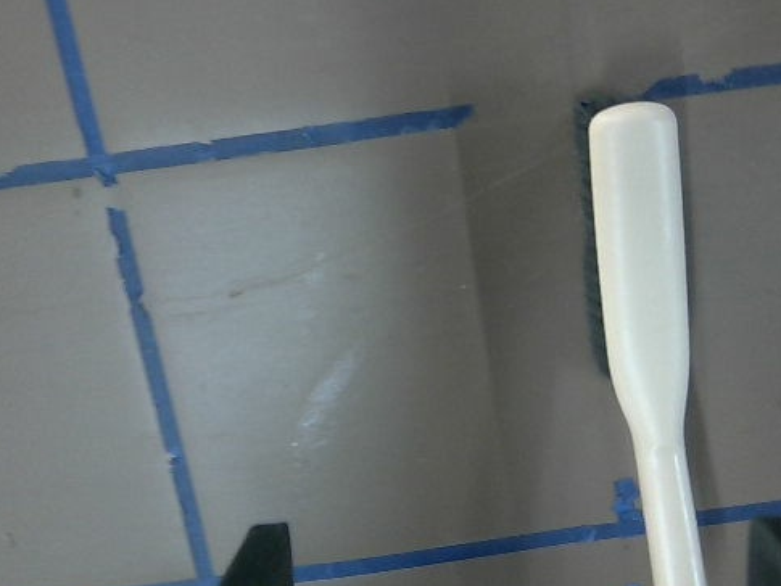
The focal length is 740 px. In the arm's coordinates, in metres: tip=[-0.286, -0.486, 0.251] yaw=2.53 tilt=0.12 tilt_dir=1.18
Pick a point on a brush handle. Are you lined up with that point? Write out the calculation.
Brush handle: pixel (633, 139)
Spot straight below the gripper: (466, 273)
Offset right in the picture ≈ 0.078 m
Offset up in the picture ≈ 0.073 m
Picture right, in the arm's axes = (cos(yaw), sin(yaw)) = (cos(2.53), sin(2.53)) = (-0.819, 0.574)
Picture up, in the arm's axes = (-sin(yaw), cos(yaw)) = (-0.574, -0.819)
Move = offset right × picture right + offset up × picture up = 0.078 × (-0.819, 0.574) + 0.073 × (-0.574, -0.819) = (-0.106, -0.015) m
New position = tip + move = (-0.286, -0.486) + (-0.106, -0.015) = (-0.392, -0.501) m
Length of the move = √((-0.106)² + (-0.015)²) = 0.107 m
Lined up (within 0.02 m)? 0.107 ≥ 0.02, so no
